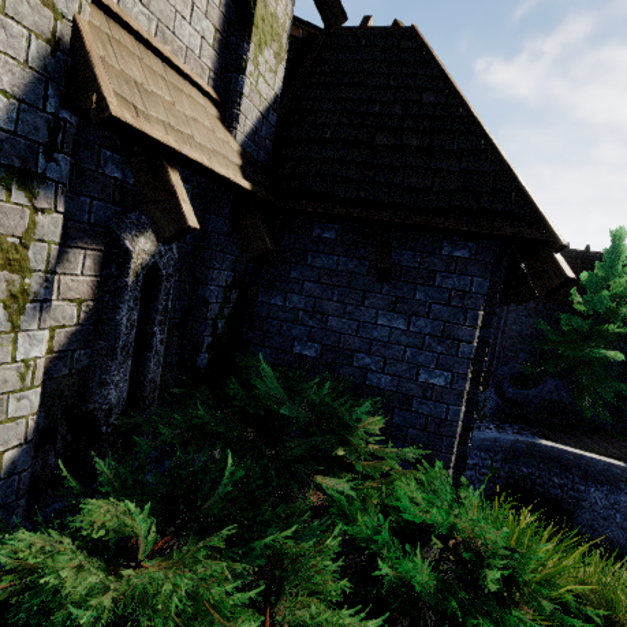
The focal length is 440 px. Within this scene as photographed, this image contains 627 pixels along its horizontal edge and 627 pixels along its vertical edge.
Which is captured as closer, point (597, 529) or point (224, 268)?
point (224, 268)

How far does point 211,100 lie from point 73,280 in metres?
2.33

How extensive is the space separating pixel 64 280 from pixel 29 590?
1.89 meters

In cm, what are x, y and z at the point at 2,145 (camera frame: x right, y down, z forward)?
(-166, -90, 233)

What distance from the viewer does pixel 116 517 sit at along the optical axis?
2.53 m

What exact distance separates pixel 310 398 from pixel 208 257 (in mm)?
1839

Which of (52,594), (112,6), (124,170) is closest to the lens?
(52,594)

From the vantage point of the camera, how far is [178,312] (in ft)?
14.9

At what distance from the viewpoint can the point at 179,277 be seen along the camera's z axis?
4.44 metres

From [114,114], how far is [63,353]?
1762 mm

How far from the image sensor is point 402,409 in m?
5.21

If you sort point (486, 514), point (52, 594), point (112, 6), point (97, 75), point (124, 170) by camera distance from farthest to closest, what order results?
point (486, 514) > point (124, 170) > point (112, 6) > point (97, 75) > point (52, 594)

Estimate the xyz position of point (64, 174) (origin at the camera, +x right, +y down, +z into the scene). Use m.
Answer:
(-1.55, -0.87, 2.73)

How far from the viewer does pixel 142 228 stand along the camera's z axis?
3.62 meters

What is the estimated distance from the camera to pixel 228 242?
4.82 meters

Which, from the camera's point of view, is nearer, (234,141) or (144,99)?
(144,99)

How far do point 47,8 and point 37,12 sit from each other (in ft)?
0.25

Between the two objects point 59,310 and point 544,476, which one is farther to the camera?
point 544,476

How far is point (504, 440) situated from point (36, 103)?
16744 millimetres

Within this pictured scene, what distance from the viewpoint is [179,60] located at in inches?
149

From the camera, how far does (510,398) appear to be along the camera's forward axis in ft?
68.0

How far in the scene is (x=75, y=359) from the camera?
3.37 metres

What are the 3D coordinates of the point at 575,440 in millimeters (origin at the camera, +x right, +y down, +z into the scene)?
(11418, 5502, 19039)
